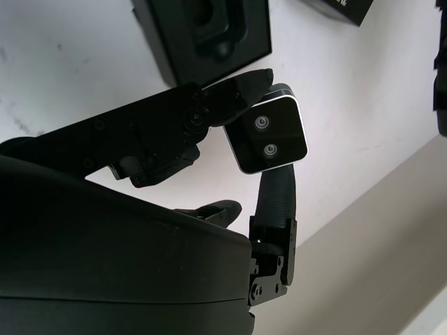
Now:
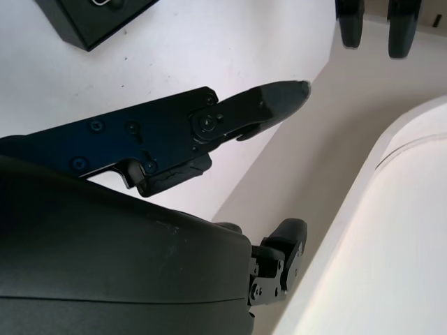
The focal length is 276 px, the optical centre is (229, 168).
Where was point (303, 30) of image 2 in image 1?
[427, 97]
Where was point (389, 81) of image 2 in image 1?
out of view
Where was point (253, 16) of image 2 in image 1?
[370, 78]
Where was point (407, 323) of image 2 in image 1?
out of view
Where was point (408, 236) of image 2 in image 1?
out of view
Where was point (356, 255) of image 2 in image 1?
out of view
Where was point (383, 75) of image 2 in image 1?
out of view
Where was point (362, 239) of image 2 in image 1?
out of view
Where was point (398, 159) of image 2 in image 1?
out of view
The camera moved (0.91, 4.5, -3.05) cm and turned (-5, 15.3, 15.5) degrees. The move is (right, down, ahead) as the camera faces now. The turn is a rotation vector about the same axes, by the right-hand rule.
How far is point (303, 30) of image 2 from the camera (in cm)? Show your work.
Match in image 1: (427, 97)
Lens distortion: small
Corrected for the turn = (427, 97) rotated by (5, -15.3, -15.5) degrees = (311, 45)
Parallax in y = 45 − 30 = 15 px
Pixels from centre = 45 − 168 = -123 px
Depth = (focal length × move down − pixels from centre × move ahead) ÷ parallax = (276 × 4.5 − (-123) × (-3.05)) ÷ 15 = (1242 − 375.15) ÷ 15 = 866.85 ÷ 15 = 57.8 cm
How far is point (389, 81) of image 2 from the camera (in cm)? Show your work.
Match in image 1: out of view, so can't triangulate
Estimated depth ≈ 89.9 cm
